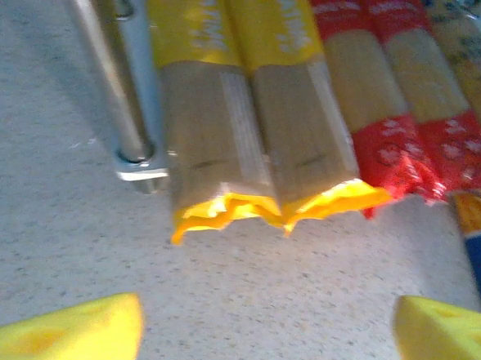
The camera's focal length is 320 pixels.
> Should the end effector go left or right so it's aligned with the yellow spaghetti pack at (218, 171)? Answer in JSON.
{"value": "left"}
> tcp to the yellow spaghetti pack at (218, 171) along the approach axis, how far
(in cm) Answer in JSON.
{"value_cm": 14.7}
